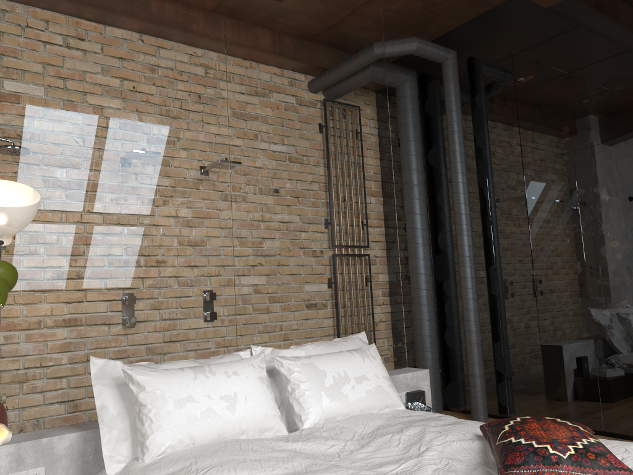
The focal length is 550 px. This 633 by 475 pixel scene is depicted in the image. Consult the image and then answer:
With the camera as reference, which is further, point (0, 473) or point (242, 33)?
point (242, 33)

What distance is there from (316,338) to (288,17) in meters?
2.19

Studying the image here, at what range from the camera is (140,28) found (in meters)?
3.11

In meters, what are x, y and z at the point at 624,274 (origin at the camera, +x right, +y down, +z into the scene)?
(2.07, 0.25, 3.70)

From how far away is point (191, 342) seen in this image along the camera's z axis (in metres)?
3.07

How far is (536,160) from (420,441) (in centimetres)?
271

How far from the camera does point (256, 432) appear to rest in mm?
2541

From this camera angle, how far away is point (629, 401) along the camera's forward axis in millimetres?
3651

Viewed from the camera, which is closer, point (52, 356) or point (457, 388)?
point (52, 356)

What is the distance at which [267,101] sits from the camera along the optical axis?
358 cm

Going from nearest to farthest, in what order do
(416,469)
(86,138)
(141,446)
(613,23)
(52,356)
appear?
1. (416,469)
2. (141,446)
3. (52,356)
4. (86,138)
5. (613,23)

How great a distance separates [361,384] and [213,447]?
0.96 meters

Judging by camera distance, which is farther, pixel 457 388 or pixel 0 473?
pixel 457 388

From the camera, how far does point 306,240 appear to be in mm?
3636

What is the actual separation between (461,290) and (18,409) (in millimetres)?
3235

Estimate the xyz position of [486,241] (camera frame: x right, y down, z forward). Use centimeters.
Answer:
(142, 3, 458)

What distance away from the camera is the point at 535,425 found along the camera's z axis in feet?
6.56

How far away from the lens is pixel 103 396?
245 centimetres

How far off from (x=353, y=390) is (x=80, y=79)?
2.18m

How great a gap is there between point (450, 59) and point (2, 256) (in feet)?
12.1

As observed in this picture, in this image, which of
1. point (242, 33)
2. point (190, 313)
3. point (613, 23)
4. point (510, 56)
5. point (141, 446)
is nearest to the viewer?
point (141, 446)

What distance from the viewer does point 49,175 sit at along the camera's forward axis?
273 cm

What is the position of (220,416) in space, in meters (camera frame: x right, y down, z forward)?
(-0.42, 0.80, 2.44)
